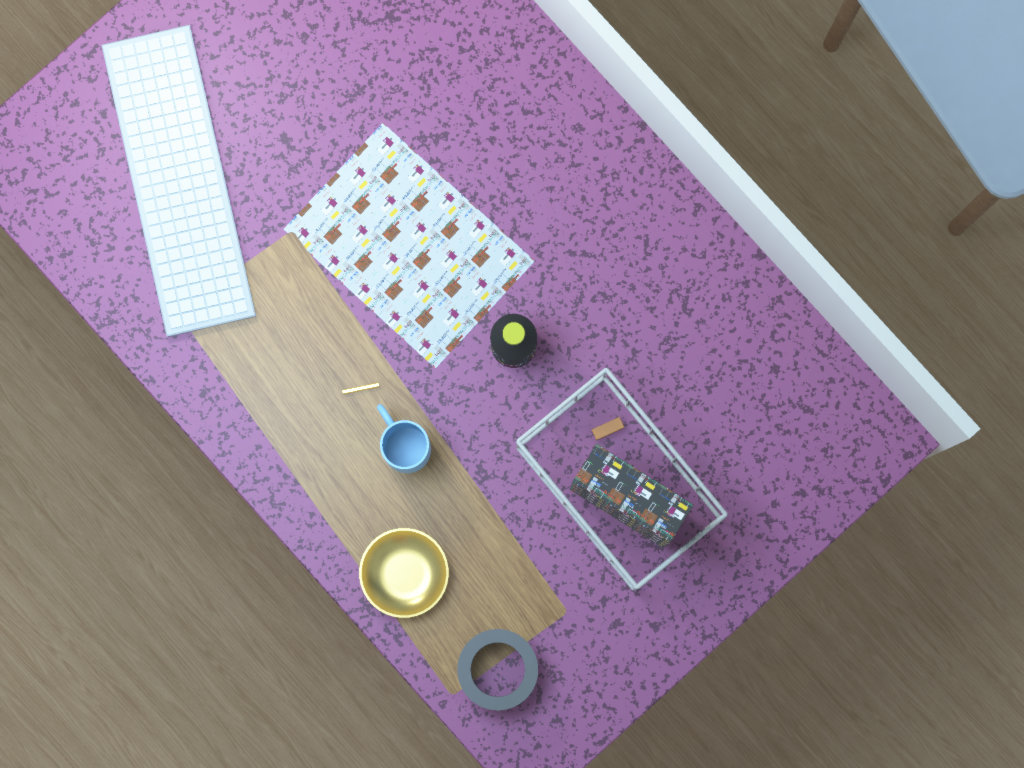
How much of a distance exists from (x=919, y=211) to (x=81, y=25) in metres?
1.467

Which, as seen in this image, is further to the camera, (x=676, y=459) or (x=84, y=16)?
(x=84, y=16)

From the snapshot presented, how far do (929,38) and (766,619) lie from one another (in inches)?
40.40

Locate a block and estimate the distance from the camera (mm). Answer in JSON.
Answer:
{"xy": [607, 428], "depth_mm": 4013}

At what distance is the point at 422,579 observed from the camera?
400.1cm

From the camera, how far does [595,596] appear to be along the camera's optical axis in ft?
13.136

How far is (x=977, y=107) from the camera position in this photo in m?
4.354

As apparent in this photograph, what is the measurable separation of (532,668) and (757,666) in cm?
87.8

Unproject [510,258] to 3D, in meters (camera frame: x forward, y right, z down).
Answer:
(4.049, -0.002, -0.180)

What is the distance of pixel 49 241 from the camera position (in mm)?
4052

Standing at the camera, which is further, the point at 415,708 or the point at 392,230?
the point at 415,708

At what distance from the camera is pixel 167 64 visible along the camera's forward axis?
13.313 feet

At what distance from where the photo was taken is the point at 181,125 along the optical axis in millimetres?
4052

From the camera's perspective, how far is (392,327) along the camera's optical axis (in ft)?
13.254

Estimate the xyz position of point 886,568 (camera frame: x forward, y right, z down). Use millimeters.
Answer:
(4747, 630, 310)

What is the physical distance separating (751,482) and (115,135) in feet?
3.414

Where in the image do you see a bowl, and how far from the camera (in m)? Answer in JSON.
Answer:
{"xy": [403, 572], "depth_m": 4.002}

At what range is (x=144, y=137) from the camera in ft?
13.280
